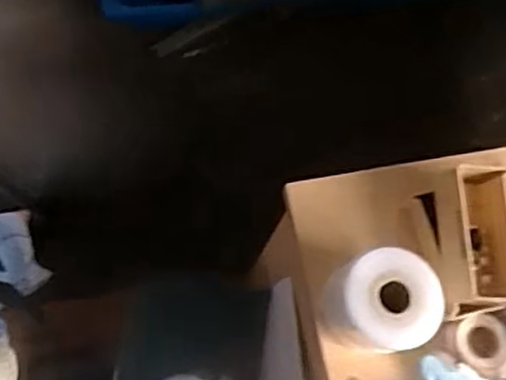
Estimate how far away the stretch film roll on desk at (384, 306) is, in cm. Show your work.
Endpoints: (321, 301), (446, 301)
Physical size ~ 10.1 cm
Size in pixels = 446 - 321 = 125 px
Focal length ~ 660 px
Depth = focal length * physical size / size in pixels = 660 * 10.1 / 125 = 53.3 cm
